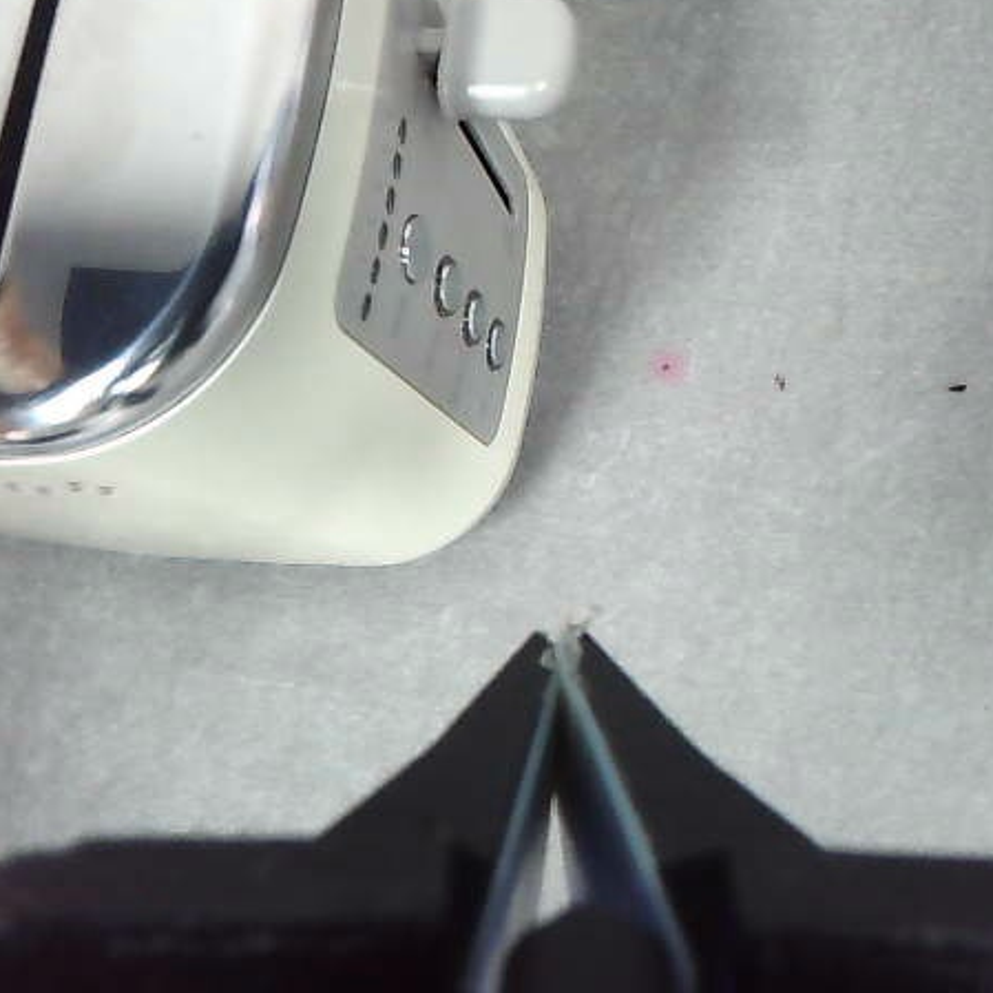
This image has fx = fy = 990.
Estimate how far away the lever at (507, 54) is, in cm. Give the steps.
Actual span ≈ 2.9 cm
Endpoints: (438, 54), (576, 54)
Span in the image = 576 − 438 = 138 px
Distance = focal length × actual span / span in the image = 990 × 2.9 / 138 = 20.8 cm
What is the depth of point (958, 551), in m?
0.300
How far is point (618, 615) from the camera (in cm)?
31.7
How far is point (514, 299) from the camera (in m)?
0.288
